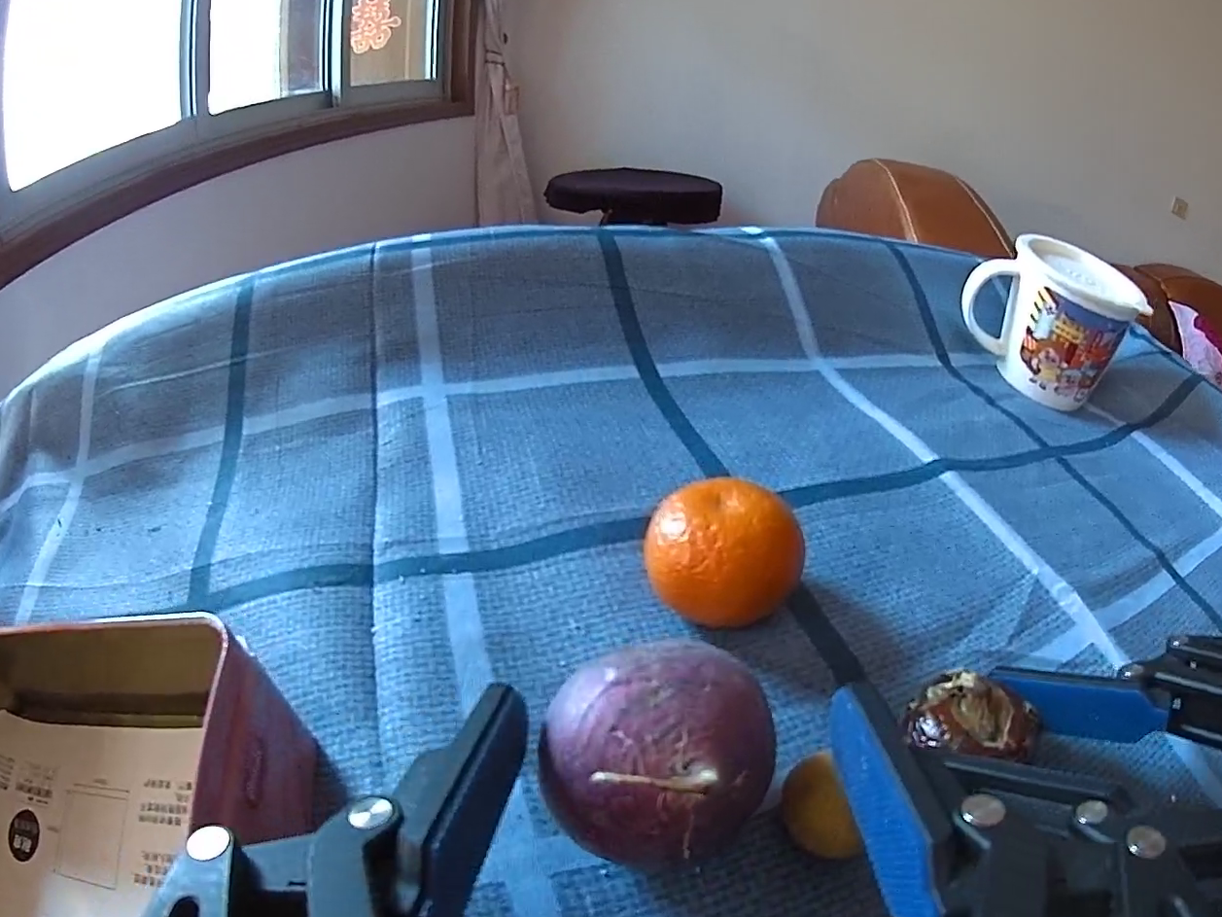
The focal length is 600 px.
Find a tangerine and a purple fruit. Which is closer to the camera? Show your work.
Tangerine: at (723, 542), depth ≈ 16.5 cm
Purple fruit: at (658, 739), depth ≈ 10.1 cm
Comparison: 10.1 < 16.5
Answer: purple fruit
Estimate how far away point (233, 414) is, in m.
0.223
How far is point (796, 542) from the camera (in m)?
0.174
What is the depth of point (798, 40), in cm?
158.7
